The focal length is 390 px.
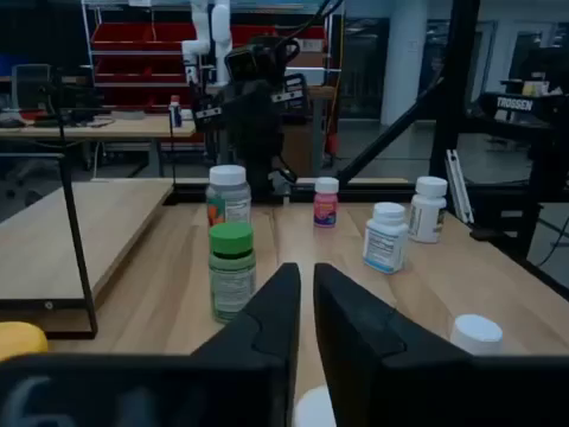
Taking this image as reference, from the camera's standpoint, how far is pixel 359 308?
0.08 m

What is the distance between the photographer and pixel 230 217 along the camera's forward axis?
19.23 inches

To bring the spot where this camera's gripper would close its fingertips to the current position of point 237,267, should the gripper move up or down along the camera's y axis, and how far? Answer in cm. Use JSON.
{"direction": "down", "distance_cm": 3.2}

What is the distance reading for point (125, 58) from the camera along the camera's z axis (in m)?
4.84

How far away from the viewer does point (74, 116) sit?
259.7 centimetres

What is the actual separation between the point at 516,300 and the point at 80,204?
620 millimetres

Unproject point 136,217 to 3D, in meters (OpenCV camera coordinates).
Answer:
(-0.212, 0.006, 0.546)

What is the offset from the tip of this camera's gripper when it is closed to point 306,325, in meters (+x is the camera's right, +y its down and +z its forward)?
(0.014, 0.095, 0.285)

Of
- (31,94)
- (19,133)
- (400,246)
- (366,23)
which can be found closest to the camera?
(400,246)

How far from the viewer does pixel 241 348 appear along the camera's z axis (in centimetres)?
6.0

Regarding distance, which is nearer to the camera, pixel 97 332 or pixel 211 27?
pixel 97 332

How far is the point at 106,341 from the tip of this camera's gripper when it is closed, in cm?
32.7

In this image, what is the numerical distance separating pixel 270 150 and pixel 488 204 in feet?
1.54

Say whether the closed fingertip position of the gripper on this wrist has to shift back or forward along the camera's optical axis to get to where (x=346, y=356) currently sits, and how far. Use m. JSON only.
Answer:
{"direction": "back", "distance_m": 0.033}

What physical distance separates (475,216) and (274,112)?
507 mm

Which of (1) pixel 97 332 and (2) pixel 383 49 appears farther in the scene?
(2) pixel 383 49

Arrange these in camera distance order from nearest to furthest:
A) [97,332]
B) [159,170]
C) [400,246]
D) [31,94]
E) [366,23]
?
[97,332]
[400,246]
[159,170]
[31,94]
[366,23]

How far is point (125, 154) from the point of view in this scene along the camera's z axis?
4.18m

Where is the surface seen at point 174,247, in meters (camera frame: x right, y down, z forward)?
(-0.162, 0.050, 0.562)

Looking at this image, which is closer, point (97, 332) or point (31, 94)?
point (97, 332)

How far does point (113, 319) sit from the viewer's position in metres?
0.40

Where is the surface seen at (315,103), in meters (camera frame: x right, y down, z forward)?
(0.203, -0.712, 2.510)

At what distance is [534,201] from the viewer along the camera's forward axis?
77.2 centimetres

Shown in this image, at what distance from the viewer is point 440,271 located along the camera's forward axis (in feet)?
1.69

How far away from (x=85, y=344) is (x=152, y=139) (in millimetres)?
2203

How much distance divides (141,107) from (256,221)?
4790mm

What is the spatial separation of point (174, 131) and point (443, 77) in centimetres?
172.6
